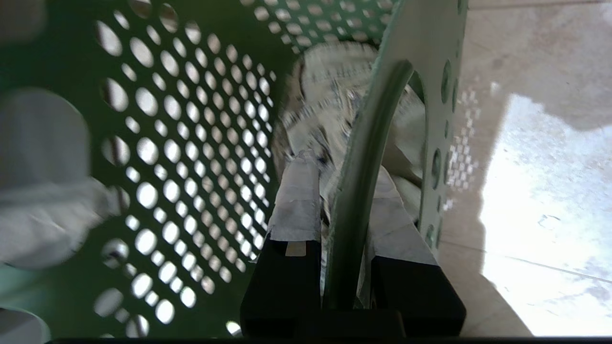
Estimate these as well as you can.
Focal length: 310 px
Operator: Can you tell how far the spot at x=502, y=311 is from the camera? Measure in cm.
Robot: It's 47.0 cm away.
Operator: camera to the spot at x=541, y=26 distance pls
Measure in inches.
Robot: I'd say 14.8 in.
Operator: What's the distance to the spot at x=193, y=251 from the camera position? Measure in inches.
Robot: Estimated at 9.6 in.
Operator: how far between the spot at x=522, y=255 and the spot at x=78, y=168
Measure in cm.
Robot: Looks like 53.3 cm.
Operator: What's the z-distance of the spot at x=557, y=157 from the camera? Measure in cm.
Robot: Roughly 39.7 cm from the viewpoint.
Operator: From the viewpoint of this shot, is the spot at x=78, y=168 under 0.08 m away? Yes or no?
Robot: no
